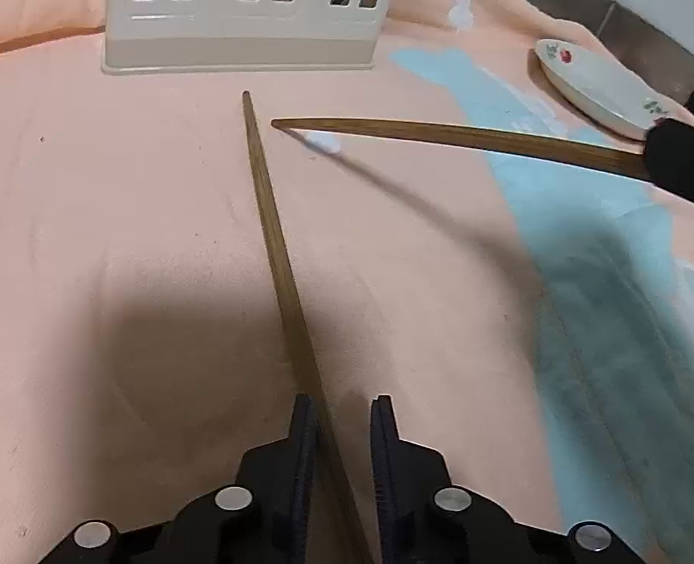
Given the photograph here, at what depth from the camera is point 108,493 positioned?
0.334ft

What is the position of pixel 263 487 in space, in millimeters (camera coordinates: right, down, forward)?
(-16, 39, 81)

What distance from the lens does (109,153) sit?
0.610 ft

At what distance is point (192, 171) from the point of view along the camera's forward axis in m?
0.190

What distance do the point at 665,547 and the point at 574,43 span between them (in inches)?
21.00

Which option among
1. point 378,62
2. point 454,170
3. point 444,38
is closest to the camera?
point 454,170

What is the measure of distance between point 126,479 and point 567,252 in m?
0.224

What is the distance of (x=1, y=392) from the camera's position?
0.108 metres

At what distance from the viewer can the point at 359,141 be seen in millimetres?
239

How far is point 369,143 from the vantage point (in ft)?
0.789

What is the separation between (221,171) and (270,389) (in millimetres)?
107

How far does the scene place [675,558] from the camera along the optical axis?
123 mm

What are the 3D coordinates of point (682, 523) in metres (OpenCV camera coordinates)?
(0.140, 0.099, 0.134)

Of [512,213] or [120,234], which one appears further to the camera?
[512,213]

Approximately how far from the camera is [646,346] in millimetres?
195

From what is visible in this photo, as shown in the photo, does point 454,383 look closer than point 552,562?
No

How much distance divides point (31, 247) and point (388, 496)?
150 mm
